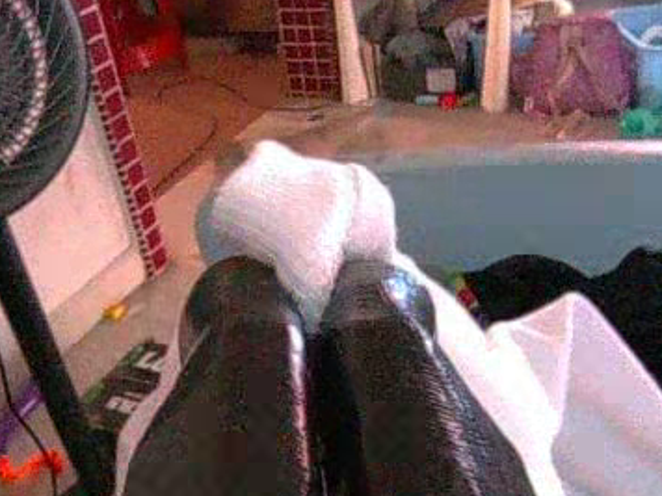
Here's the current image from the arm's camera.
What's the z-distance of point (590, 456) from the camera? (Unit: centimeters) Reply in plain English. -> Roughly 23.8 cm.
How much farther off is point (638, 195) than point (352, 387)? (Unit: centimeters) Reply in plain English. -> Roughly 35.9 cm farther from the camera.
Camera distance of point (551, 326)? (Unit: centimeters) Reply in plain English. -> 22.6 cm.
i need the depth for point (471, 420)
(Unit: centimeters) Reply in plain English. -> Looks like 6.6 cm.
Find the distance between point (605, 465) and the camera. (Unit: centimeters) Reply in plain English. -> Depth: 23.7 cm.
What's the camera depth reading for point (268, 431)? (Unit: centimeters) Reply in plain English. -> Looks like 6.2 cm.
